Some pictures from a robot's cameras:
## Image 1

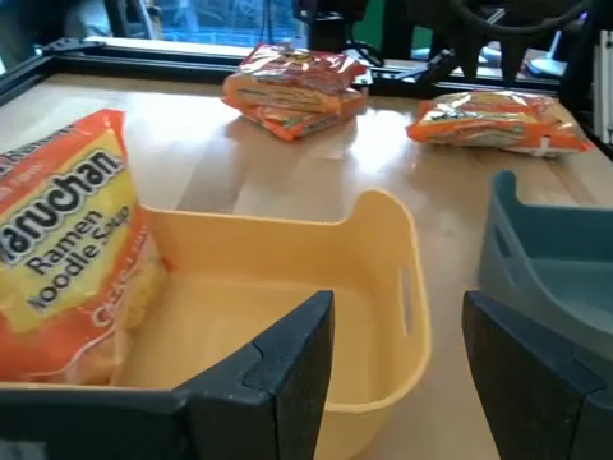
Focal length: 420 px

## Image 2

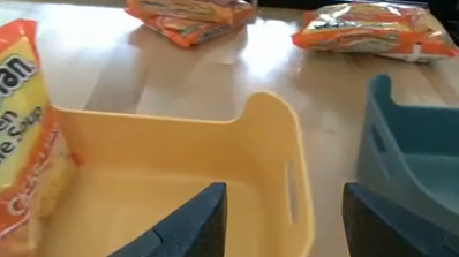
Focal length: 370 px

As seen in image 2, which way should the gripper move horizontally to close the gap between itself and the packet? right
